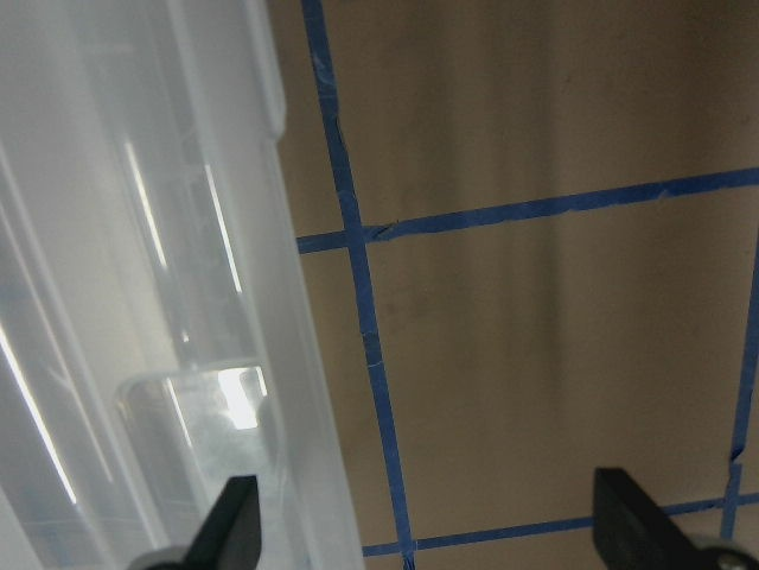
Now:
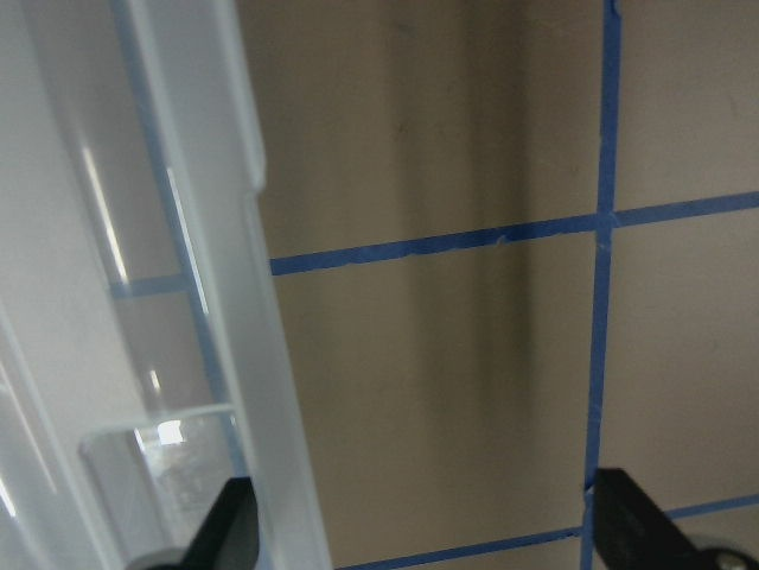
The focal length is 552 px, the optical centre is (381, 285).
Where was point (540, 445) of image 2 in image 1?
[687, 412]
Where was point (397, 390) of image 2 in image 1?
[545, 351]
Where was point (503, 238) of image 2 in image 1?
[665, 192]
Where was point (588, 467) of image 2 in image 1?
[737, 435]
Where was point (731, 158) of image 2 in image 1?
out of view
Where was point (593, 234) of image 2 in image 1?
out of view
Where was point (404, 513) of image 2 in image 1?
[543, 478]
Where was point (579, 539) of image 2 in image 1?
[720, 511]
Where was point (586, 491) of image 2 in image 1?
[732, 460]
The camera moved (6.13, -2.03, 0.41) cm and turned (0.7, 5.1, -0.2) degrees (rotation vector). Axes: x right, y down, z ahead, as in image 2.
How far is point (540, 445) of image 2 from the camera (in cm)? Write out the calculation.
Same point in image 1: (687, 412)
Lens distortion: small
Without the rotation = (687, 412) rotated by (-0.7, -5.1, 0.2) degrees = (626, 414)
Shift in x = 626 - 540 = 86 px
Pixels from centre = 626 - 381 = 245 px
Depth = (focal length * move right - pixels from centre * move ahead) / shift = (552 * 6.13 - 245 * 0.41) / 86 = (3383.76 - 100.45) / 86 = 3283.31 / 86 = 38.2 cm
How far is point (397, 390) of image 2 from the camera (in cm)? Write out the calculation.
Same point in image 1: (545, 351)
Lens distortion: small
Without the rotation = (545, 351) rotated by (-0.7, -5.1, 0.2) degrees = (493, 357)
Shift in x = 493 - 397 = 96 px
Pixels from centre = 493 - 381 = 112 px
Depth = (focal length * move right - pixels from centre * move ahead) / shift = (552 * 6.13 - 112 * 0.41) / 96 = (3383.76 - 45.92) / 96 = 3337.84 / 96 = 34.8 cm
